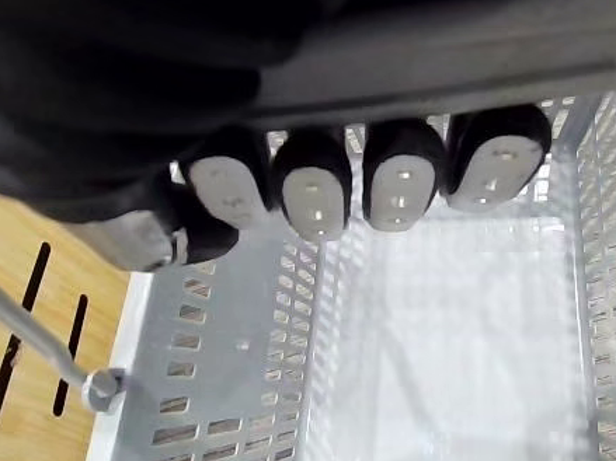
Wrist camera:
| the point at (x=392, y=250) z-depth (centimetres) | 36.0 |
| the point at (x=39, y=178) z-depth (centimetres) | 6.3 |
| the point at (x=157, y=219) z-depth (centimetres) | 8.7 |
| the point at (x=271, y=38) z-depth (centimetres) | 5.5 |
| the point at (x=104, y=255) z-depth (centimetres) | 9.3 |
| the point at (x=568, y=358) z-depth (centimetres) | 29.2 |
